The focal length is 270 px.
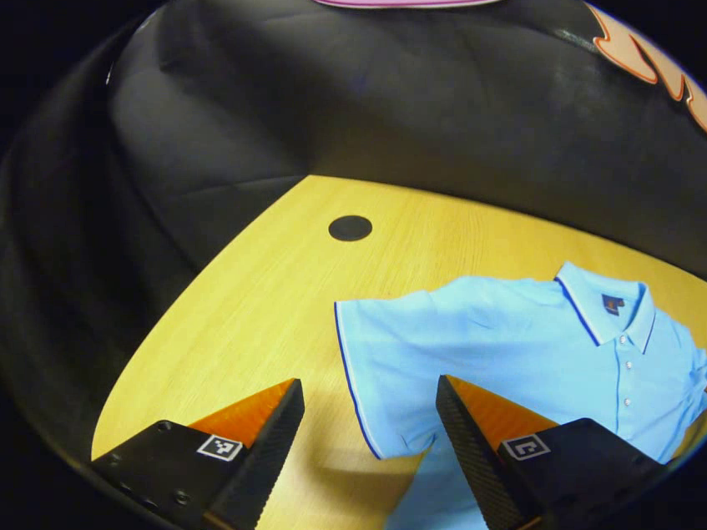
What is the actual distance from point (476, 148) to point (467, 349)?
261 mm

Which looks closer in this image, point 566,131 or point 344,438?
point 344,438

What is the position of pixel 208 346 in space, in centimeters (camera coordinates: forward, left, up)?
(19.2, 12.4, -7.7)

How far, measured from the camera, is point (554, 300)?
0.698 ft

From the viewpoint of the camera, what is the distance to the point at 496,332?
0.198 meters

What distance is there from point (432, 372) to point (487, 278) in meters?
0.121

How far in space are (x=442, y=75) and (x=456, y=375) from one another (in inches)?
13.16

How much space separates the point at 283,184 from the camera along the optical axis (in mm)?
421

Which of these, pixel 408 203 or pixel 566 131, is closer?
pixel 566 131

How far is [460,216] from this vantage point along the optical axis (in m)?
0.316

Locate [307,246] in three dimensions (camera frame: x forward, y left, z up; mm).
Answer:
(283, 50, 22)

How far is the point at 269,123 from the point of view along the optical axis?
0.330 meters

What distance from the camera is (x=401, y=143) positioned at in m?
0.308

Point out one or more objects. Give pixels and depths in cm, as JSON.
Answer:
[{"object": "wooden table", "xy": [240, 319], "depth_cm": 21.4}, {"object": "sleeve", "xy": [382, 368], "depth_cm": 18.0}, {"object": "shirt", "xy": [507, 342], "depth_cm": 19.0}]

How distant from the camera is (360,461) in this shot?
0.127 metres

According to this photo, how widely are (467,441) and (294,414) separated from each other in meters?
0.086

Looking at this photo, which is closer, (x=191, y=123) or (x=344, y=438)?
(x=344, y=438)

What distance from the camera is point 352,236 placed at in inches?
11.42
